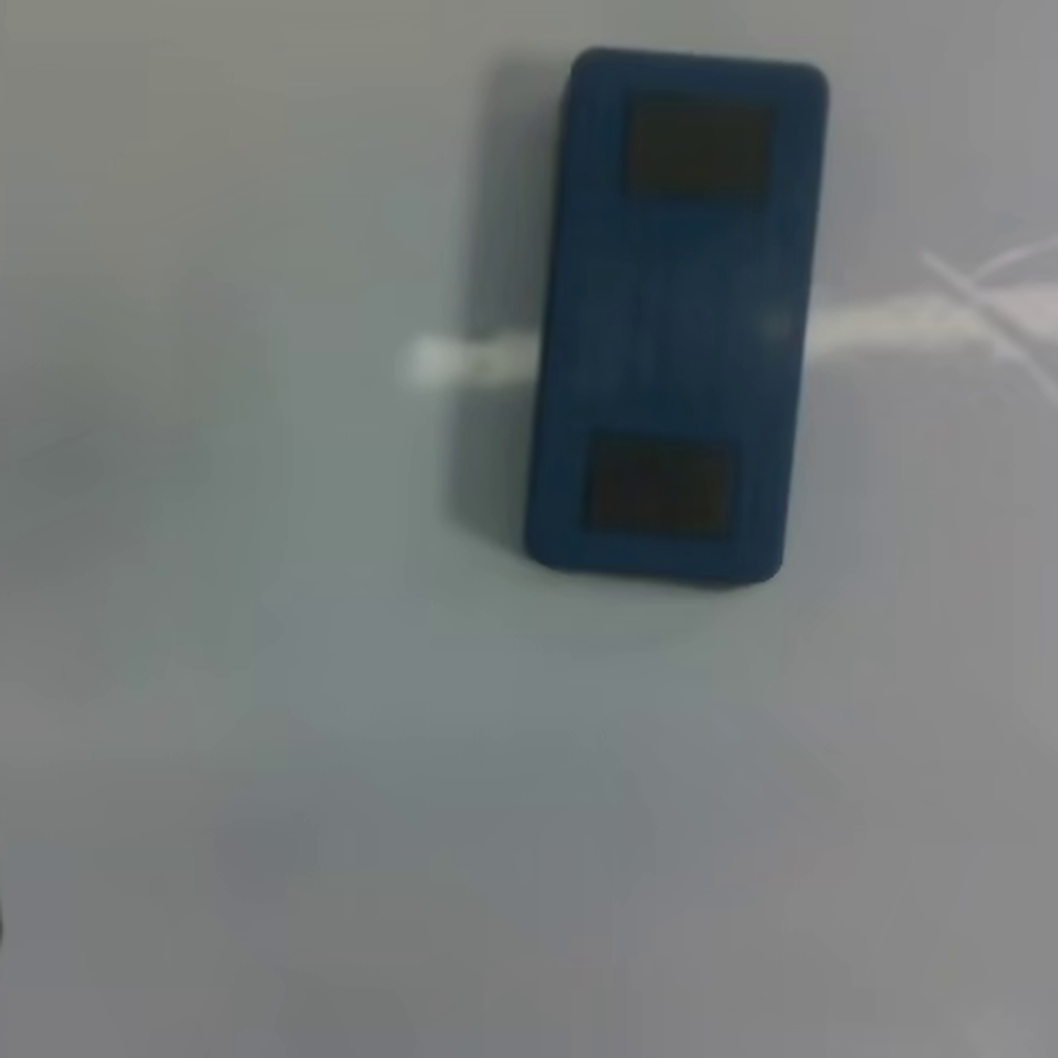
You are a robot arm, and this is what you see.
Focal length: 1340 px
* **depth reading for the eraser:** 27.9 centimeters
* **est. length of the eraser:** 10.7 centimeters
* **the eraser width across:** 5.4 centimeters
